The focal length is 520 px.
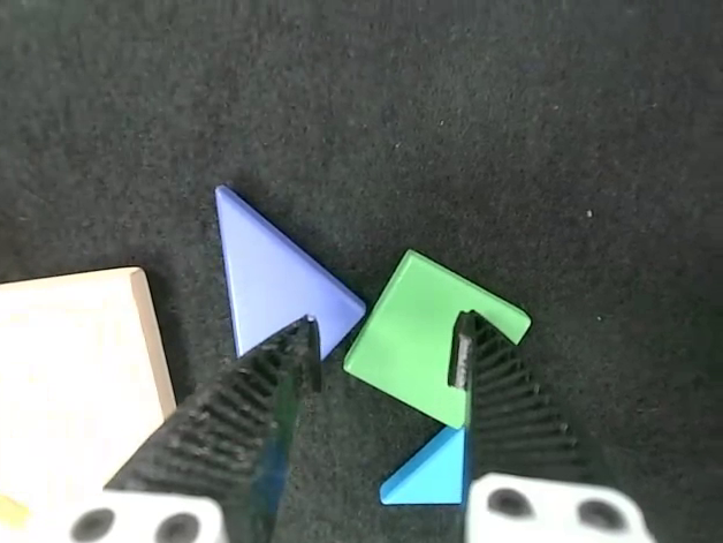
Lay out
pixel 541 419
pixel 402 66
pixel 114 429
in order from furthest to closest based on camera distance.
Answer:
1. pixel 114 429
2. pixel 402 66
3. pixel 541 419

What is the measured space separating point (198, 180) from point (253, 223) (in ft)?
0.07

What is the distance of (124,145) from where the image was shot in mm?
133

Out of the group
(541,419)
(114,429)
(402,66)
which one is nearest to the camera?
(541,419)

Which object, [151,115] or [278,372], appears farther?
[151,115]

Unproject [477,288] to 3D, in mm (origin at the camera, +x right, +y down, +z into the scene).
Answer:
(29, 4, 129)

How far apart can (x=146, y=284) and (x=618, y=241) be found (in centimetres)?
12.3

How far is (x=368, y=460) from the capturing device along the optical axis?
15.0 cm

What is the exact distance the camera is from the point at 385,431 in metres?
0.15

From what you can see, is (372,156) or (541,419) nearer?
(541,419)

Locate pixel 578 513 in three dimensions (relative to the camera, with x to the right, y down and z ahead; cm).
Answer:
(3.0, 3.4, 7.3)

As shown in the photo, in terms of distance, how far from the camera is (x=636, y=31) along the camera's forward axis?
0.394 feet

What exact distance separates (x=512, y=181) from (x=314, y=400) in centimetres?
8.0

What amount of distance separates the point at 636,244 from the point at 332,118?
0.08m

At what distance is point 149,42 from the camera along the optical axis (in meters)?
0.13

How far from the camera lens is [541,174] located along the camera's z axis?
0.13 m

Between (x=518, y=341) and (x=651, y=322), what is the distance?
0.114 ft

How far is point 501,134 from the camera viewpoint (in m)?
0.13

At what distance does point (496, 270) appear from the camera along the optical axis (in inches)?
5.33

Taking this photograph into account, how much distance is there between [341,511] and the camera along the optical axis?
0.508 ft

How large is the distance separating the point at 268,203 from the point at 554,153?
7.3 centimetres

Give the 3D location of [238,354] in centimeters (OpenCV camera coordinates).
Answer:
(-3.2, 2.2, 13.5)

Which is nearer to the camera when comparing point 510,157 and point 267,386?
point 267,386
